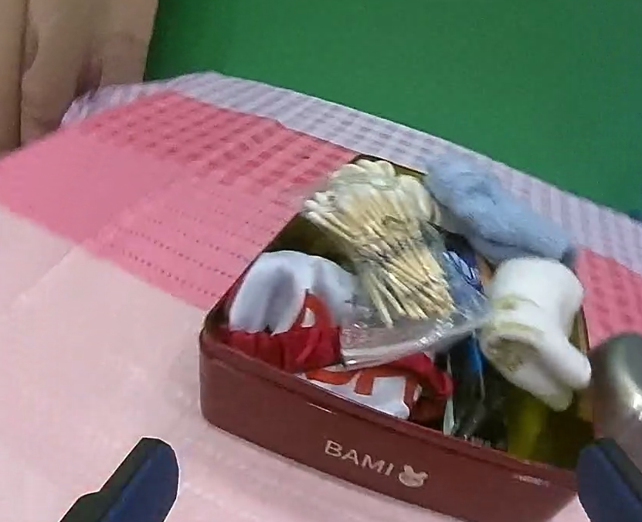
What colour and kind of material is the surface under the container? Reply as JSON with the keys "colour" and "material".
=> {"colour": "pink", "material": "fabric"}
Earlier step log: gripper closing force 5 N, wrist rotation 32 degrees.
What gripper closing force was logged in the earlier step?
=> The logged gripper closing force was 5 N.
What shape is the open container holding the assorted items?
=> Rectangular with rounded corners
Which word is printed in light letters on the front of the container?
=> BAMI
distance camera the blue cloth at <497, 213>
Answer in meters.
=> I'd estimate 0.280 meters.
